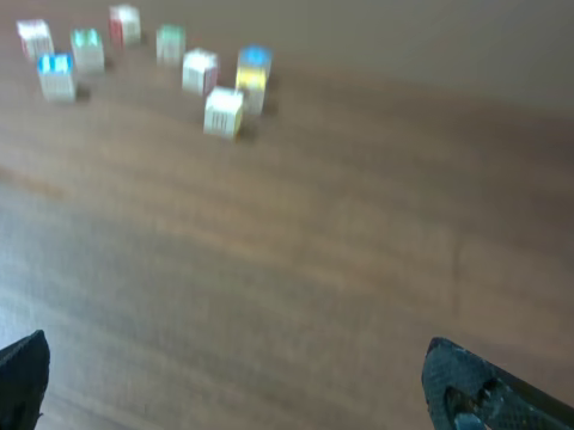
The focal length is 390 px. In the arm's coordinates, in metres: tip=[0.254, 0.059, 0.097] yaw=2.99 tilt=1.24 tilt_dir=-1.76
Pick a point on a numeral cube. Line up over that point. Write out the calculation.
Numeral cube: pixel (201, 60)
Going straight down, the gripper lands: below the picture
Gap right in the picture ~ -0.031 m
Gap up in the picture ~ 0.381 m
Picture right, in the arm's axes = (cos(yaw), sin(yaw)) = (cos(2.99), sin(2.99)) = (-0.989, 0.151)
Picture up, in the arm's axes = (-sin(yaw), cos(yaw)) = (-0.151, -0.989)
Move = gap right * picture right + gap up * picture up = -0.031 * (-0.989, 0.151) + 0.381 * (-0.151, -0.989) = (-0.027, -0.381) m
Goal = tip + move = (0.254, 0.059) + (-0.027, -0.381) = (0.227, -0.322) m
Distance to move = sqrt((-0.027)**2 + (-0.381)**2) = 0.382 m
Lined up already (within 0.02 m)? 0.382 >= 0.02, so no
